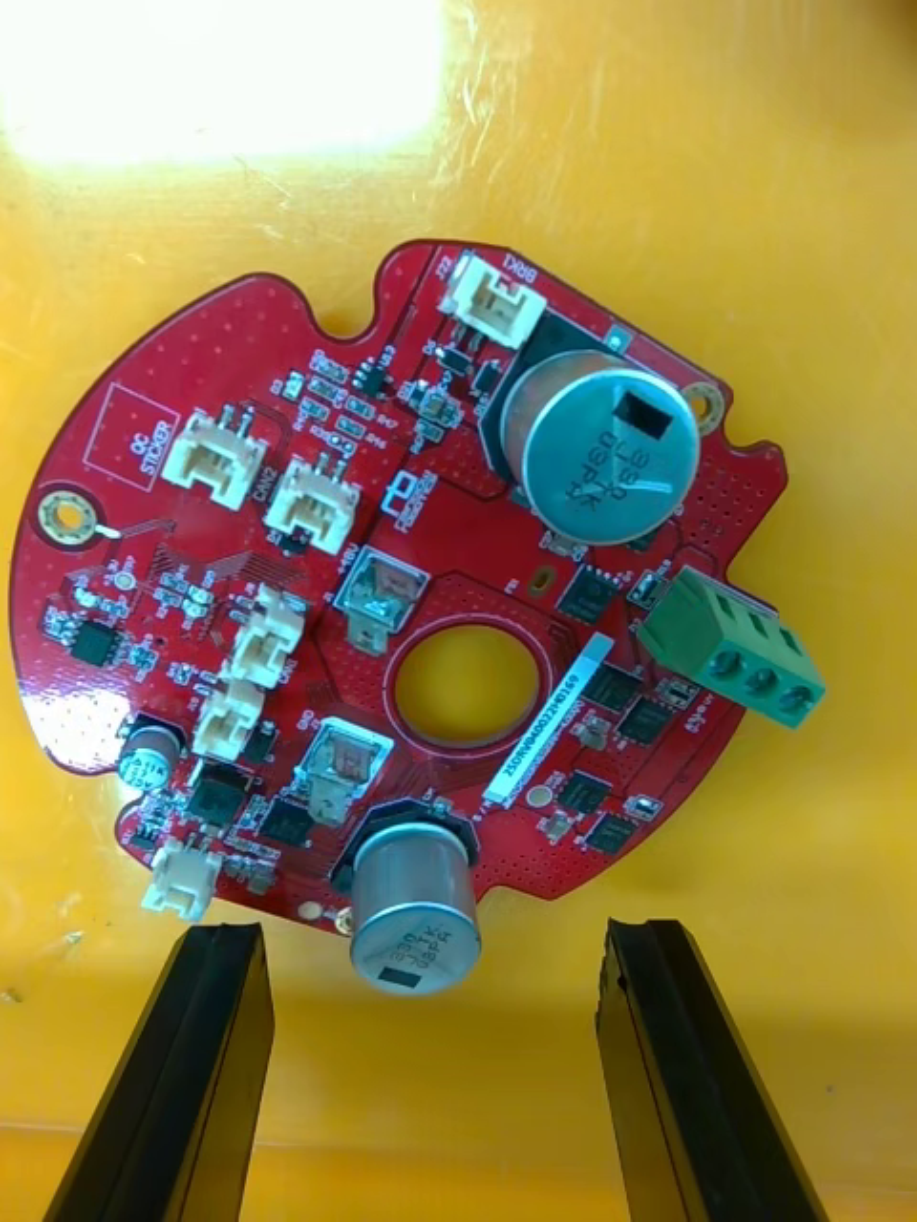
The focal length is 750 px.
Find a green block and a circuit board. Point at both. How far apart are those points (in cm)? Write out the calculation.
Green block: pixel (734, 650), depth ≈ 7.9 cm
Circuit board: pixel (409, 611), depth ≈ 8.8 cm
Offset across the image ≈ 3.5 cm
Depth offset = 8.8 − 7.9 = 0.9 cm
Distance = √(offset across the image² + depth offset²) = √(3.5² + 0.9²) = 3.6 cm
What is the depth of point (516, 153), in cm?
8.0
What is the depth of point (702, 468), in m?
0.09
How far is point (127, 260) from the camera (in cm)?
8.6
